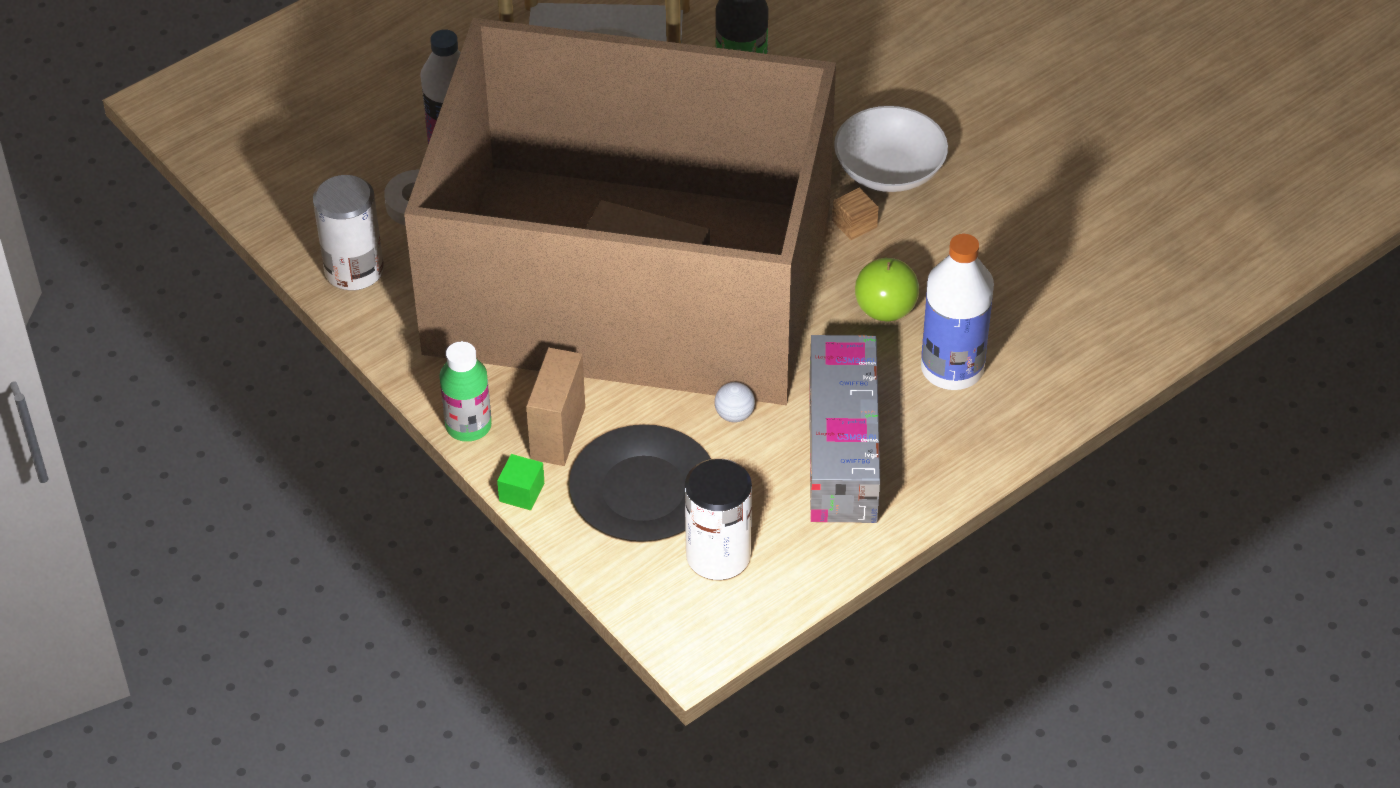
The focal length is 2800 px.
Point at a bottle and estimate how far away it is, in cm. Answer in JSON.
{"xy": [465, 394], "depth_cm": 289.6}
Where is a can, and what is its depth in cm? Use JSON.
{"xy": [718, 518], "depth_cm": 275.3}
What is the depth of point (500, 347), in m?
2.999
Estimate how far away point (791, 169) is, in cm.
312.5
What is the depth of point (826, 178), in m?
3.083
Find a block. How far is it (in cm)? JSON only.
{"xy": [521, 482], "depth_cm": 287.4}
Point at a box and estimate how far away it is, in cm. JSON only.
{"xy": [556, 406], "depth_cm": 286.9}
